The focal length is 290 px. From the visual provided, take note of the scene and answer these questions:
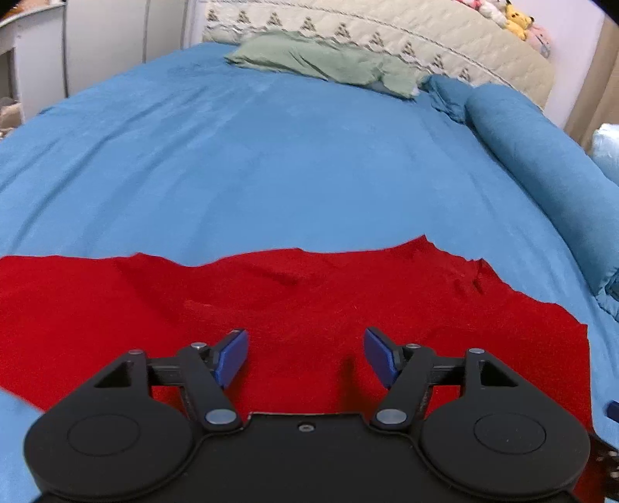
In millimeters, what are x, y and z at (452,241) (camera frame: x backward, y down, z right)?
(-314, -37, 180)

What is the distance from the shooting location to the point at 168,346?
16.7 cm

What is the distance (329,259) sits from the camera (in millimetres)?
249

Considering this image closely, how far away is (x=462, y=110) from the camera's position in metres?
0.787

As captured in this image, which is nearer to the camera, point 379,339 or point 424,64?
point 379,339

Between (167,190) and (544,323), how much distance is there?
0.459 m

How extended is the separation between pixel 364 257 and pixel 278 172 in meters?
0.155

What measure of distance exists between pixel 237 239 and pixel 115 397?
19.6cm

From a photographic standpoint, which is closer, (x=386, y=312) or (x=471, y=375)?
(x=471, y=375)

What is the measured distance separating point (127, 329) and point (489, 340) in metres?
0.301

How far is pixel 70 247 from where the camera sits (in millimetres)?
195

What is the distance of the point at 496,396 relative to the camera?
2.38 inches

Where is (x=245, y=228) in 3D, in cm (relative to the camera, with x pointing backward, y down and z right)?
(-25.5, -4.0, -5.5)

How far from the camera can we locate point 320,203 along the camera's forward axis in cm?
30.5

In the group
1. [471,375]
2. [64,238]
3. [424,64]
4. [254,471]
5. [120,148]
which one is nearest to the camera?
[254,471]

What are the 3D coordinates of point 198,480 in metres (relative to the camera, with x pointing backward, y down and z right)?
(-0.041, 0.040, -0.020)

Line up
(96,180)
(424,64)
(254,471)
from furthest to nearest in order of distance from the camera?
(424,64)
(96,180)
(254,471)

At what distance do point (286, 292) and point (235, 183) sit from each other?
0.154m

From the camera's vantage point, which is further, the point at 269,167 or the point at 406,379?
the point at 269,167

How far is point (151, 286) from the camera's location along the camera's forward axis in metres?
0.193

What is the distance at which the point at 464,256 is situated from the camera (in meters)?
0.301

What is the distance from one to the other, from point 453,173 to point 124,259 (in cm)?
53.3

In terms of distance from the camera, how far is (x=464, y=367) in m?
0.086
